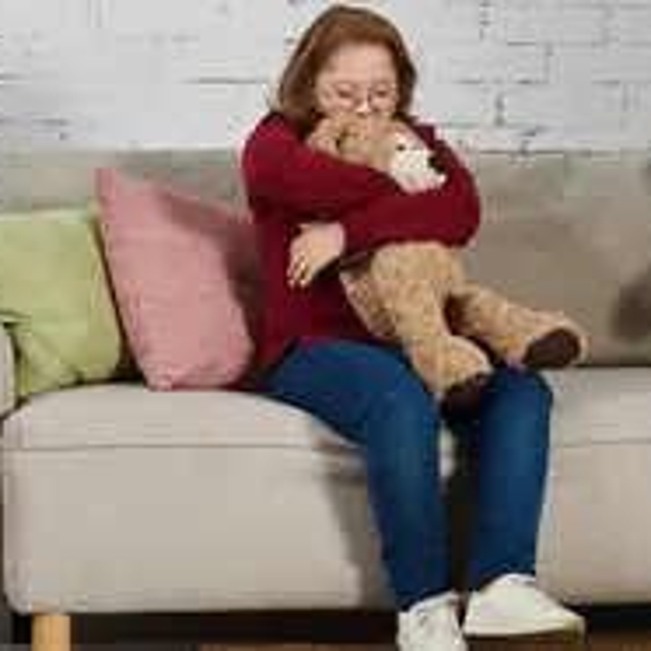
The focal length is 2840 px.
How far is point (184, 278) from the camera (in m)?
4.05
